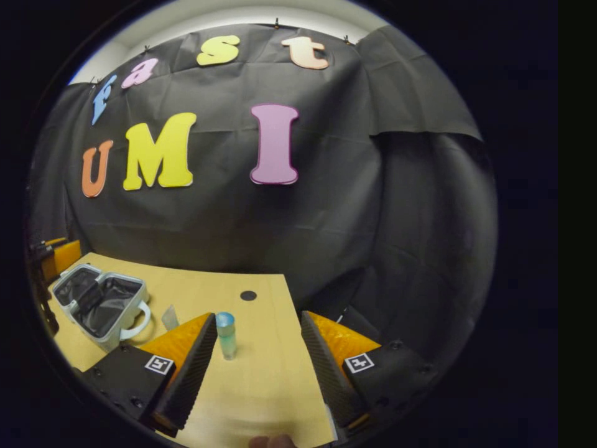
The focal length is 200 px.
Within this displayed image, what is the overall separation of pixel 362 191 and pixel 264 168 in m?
0.409

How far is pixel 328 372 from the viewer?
0.075 m

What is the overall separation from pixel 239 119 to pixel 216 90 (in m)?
0.194

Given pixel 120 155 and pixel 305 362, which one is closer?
pixel 305 362

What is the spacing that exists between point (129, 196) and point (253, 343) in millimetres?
770

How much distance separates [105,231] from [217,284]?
63.4 cm

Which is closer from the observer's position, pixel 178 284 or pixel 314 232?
pixel 178 284

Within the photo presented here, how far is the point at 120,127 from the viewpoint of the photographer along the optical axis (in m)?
0.518

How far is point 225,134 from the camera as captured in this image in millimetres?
660

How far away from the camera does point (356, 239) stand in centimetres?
87.8

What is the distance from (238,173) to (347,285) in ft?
2.451

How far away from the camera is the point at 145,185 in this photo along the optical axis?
631 mm

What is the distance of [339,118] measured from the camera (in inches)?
28.93

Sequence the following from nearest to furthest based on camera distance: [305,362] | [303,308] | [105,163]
[305,362], [105,163], [303,308]

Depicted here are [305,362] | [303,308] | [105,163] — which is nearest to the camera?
[305,362]

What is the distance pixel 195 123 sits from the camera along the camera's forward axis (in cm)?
62.0

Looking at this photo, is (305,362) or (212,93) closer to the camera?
(305,362)

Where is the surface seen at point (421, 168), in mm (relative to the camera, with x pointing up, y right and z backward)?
(245, 479, -647)

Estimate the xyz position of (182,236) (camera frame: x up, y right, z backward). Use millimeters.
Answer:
(-47, -454, -714)

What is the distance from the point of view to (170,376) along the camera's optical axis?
1.87 inches

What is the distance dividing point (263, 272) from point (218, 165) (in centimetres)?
51.4

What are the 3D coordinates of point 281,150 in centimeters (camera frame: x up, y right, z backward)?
(30.7, -5.1, -71.1)

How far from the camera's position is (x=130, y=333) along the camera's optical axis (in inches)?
11.63
